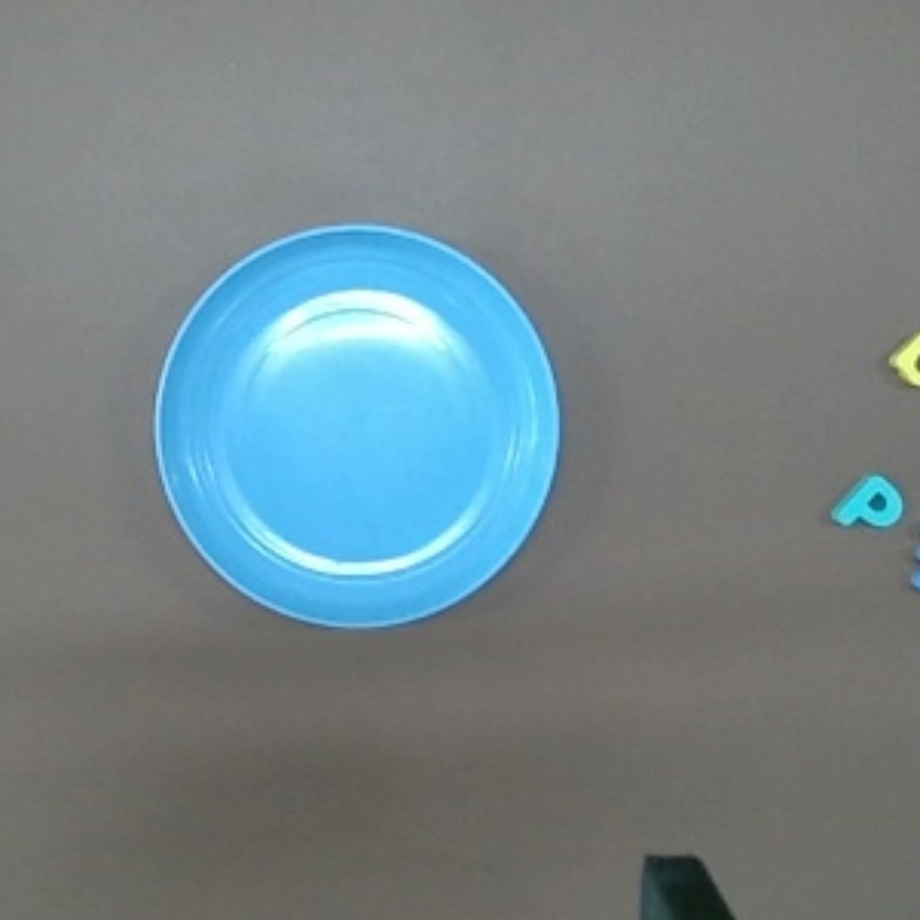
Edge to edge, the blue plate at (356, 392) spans 0.196 m.
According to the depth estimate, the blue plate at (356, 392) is 0.595 m from the camera.
